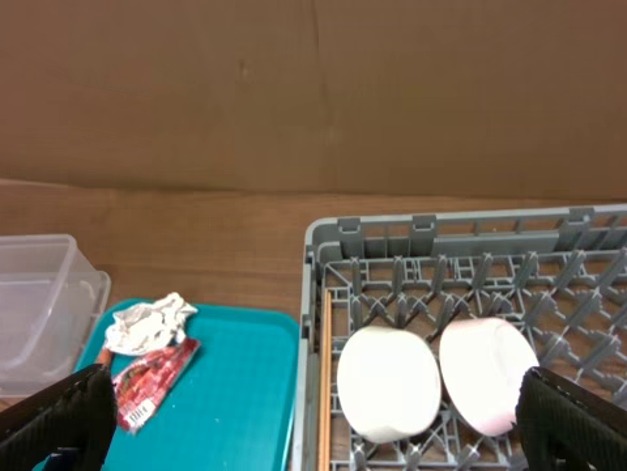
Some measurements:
(1) Would pixel (x=323, y=143) be more than 0.4 metres from the camera in this shot? Return a boolean.
Solution: True
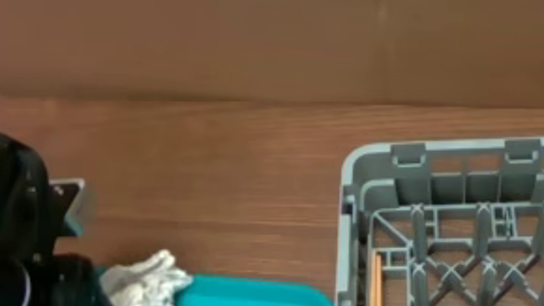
(2) Would pixel (x=282, y=4) be more than 0.25 metres from the camera in this shot? Return a boolean.
Solution: True
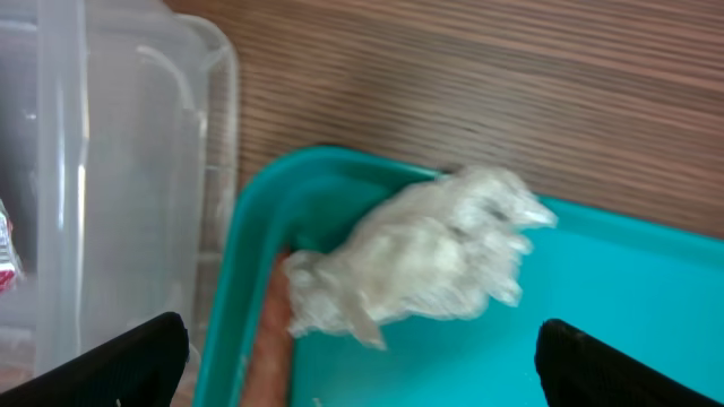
(3) Would pixel (x=215, y=321) be more than 0.12 metres from the camera in this shot? Return a boolean.
Solution: True
